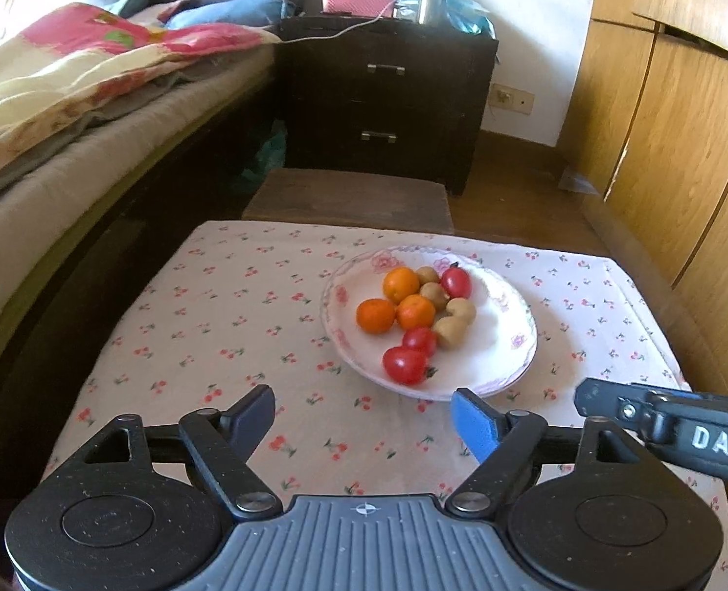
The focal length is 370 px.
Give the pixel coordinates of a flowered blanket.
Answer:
(73, 86)

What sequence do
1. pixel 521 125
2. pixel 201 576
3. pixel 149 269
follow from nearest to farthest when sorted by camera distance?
pixel 201 576
pixel 149 269
pixel 521 125

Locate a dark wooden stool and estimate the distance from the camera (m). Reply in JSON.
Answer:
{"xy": [352, 198], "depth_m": 0.506}

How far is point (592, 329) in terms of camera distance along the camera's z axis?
343 mm

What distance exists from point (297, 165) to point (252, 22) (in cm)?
45.4

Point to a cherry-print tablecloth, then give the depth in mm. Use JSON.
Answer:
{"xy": [210, 331], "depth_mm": 304}

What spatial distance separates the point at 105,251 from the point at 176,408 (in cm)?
19.2

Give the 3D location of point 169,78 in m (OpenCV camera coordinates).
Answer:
(-0.277, -0.314, 0.402)

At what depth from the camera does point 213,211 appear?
58.9cm

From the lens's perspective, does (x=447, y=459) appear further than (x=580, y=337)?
No

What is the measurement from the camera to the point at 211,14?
28.52 inches

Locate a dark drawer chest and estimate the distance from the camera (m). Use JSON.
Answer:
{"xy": [386, 101], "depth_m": 0.887}

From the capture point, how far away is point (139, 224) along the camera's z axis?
0.366 metres

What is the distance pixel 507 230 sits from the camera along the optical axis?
3.209ft

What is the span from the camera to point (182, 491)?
0.058 m

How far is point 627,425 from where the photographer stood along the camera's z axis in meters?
0.121

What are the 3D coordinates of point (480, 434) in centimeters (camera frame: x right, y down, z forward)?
(3.7, 4.4, 10.5)

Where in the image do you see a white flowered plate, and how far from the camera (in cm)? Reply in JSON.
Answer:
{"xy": [509, 350], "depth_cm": 29.5}

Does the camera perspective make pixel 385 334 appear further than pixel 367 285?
No

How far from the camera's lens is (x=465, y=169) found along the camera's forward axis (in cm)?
101.8

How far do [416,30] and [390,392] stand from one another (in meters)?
0.889

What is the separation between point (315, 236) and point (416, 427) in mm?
261
